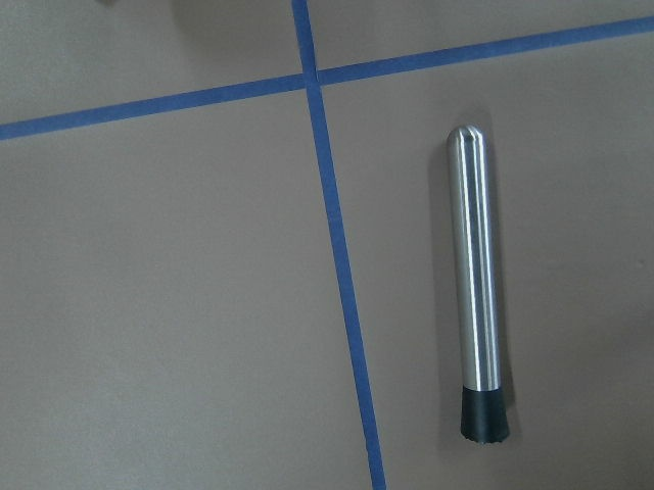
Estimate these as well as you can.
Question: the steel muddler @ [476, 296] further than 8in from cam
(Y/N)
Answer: Y

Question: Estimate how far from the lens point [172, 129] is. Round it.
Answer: Somewhere near 12in.

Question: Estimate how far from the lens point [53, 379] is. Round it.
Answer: 13in, roughly.

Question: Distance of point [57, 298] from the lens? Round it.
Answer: I'd say 13in.

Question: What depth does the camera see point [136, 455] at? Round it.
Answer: Approximately 13in.

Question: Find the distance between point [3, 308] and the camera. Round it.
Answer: Its depth is about 13in.

